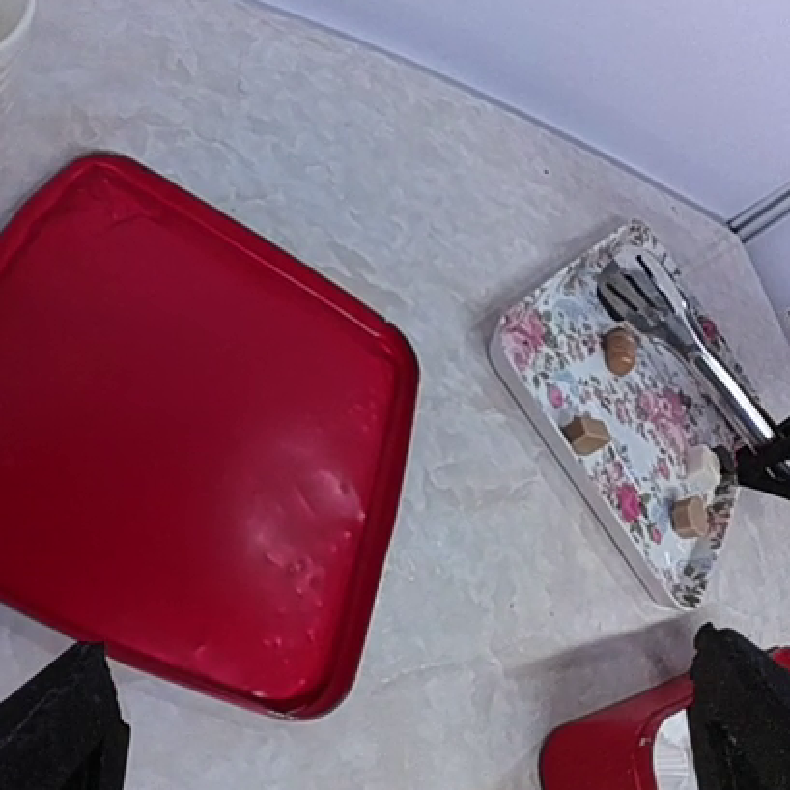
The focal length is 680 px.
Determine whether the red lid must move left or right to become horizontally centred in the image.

right

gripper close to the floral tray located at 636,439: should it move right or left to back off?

left

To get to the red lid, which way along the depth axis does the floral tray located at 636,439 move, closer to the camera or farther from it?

closer

